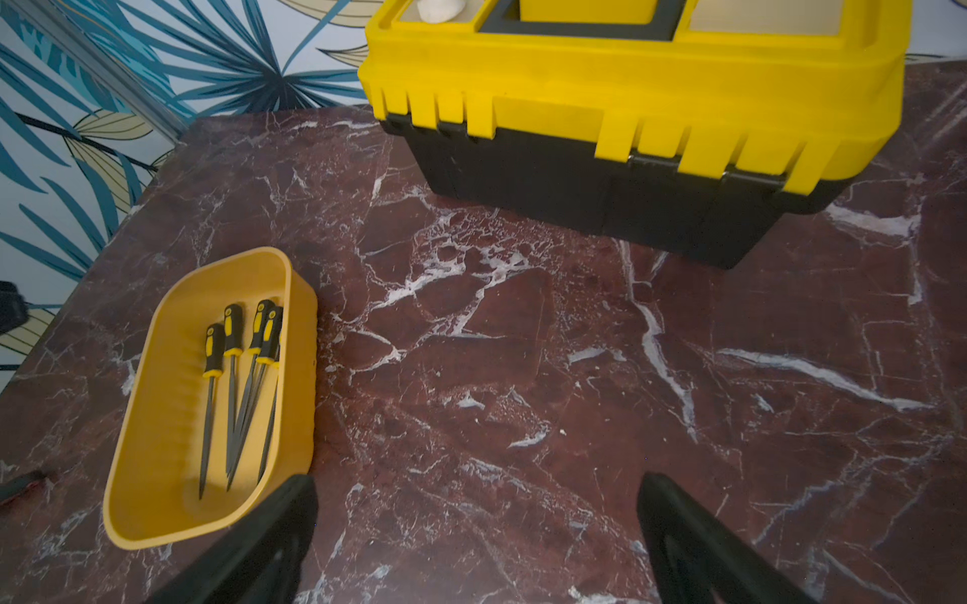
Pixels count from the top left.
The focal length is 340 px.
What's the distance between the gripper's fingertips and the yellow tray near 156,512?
36.6 cm
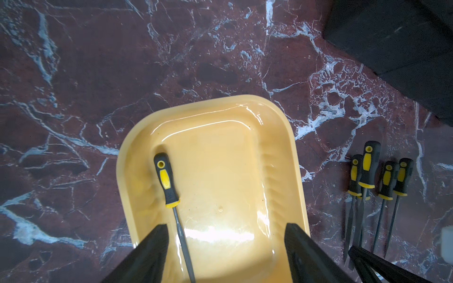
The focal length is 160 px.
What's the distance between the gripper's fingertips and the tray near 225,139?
12.4 cm
